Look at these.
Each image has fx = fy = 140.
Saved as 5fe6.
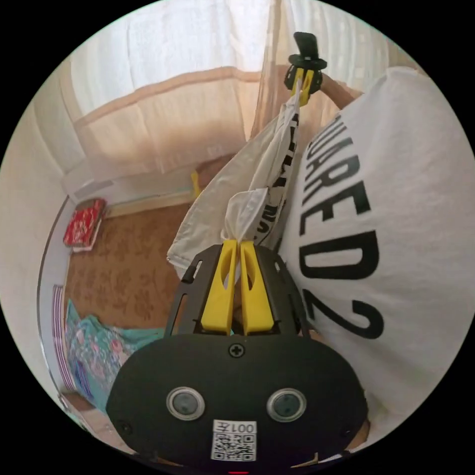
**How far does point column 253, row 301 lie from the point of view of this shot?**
Roughly 7.3 centimetres from the viewpoint.

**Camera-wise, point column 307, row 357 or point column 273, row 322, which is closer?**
I'd say point column 307, row 357.

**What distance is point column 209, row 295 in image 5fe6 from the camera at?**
Point column 209, row 295 in image 5fe6 sits about 7.5 centimetres away.

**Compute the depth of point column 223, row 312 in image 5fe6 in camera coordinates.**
6.7 centimetres, roughly.

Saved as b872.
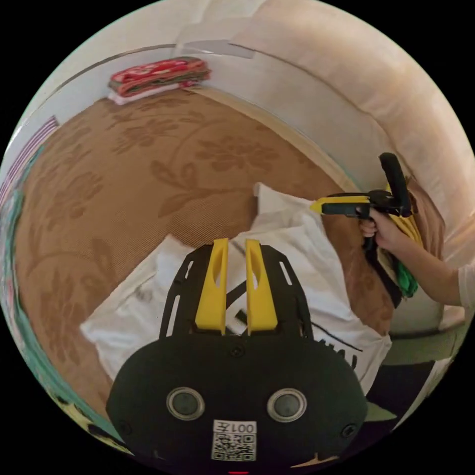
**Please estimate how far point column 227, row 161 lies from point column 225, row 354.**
~34.8 centimetres

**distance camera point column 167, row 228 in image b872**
About 22.7 centimetres from the camera.

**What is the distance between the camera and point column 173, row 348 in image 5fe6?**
I'd estimate 4.3 centimetres.

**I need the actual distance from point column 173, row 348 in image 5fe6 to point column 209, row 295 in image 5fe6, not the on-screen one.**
My estimate is 3.6 centimetres.

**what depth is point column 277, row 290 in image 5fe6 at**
Roughly 7.7 centimetres.

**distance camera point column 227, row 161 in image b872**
Roughly 31.0 centimetres.

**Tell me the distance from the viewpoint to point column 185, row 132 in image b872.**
It's 32.1 centimetres away.

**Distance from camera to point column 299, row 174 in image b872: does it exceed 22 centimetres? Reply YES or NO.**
YES

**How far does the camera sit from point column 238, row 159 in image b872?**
32.1 centimetres, roughly.

